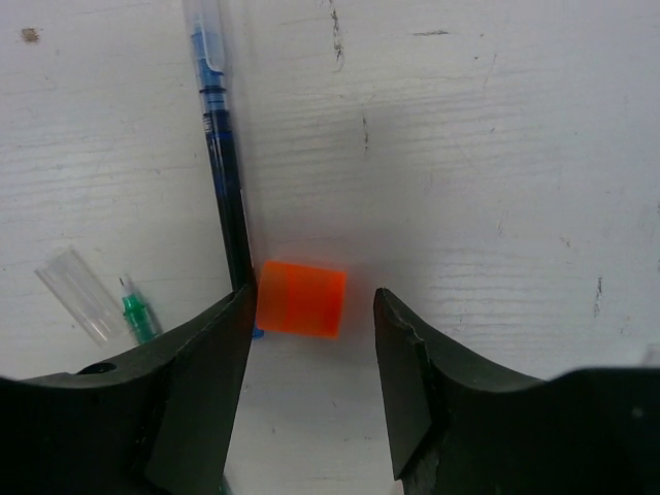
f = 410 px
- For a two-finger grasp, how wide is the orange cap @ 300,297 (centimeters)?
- about 3.2 cm
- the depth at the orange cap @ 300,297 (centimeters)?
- about 14.9 cm
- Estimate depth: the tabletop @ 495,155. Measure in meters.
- about 0.141 m
